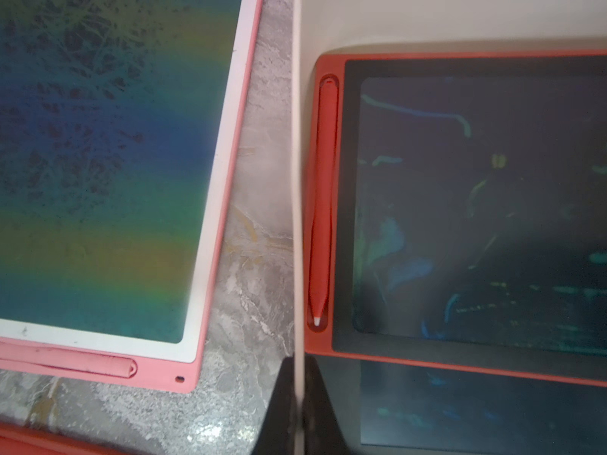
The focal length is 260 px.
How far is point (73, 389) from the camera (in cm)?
14.2
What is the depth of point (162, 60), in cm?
15.0
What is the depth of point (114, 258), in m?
0.142
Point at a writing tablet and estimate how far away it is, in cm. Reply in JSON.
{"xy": [498, 182], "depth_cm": 13.1}
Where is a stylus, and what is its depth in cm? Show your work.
Position in the image: (319, 275)
Edges: (316, 326), (329, 76)
Apparent span = √((329 − 316)² + (326 − 76)²) = 250 px
True span ≈ 12.5 cm
Distance = focal length × true span ÷ apparent span = 260 × 12.5 ÷ 250 = 13.0 cm
